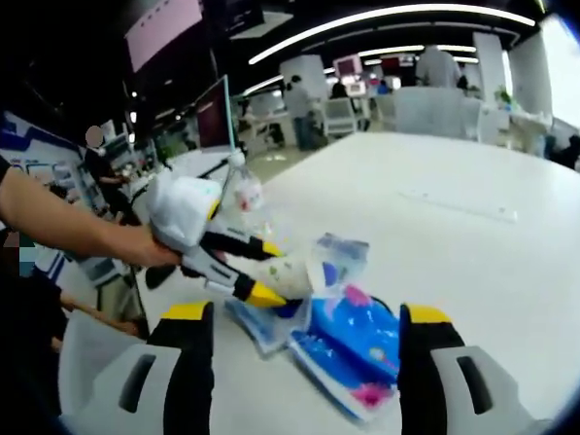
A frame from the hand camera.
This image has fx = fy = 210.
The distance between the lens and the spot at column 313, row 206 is 492 millimetres.
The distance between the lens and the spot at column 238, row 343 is 242 millimetres.
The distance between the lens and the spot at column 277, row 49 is 3687 millimetres.
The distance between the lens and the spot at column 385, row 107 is 2080 millimetres.
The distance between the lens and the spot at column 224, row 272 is 220 millimetres.
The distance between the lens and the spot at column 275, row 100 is 4570 millimetres.
